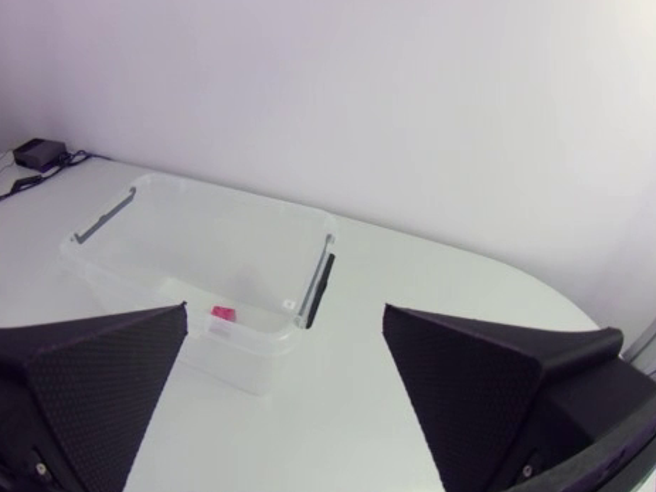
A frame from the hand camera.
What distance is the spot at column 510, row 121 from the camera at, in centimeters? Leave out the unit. 46.8
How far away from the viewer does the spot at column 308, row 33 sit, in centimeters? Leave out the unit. 46.6
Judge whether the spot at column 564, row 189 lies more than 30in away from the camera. No
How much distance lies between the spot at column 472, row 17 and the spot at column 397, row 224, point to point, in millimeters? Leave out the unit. 435
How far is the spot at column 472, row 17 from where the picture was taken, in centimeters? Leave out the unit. 37.9
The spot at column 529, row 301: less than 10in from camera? No
